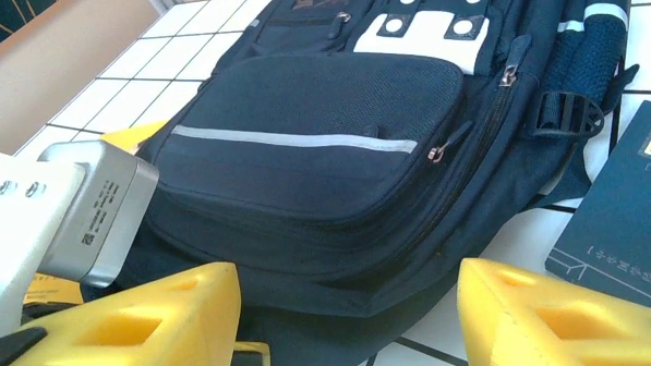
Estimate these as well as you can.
Swinging the camera to the right, is the blue booklet lost from view later or earlier than the middle of the current shot?
=> later
If the blue booklet is the target, is a rightward correction in the camera view the wrong move?
=> no
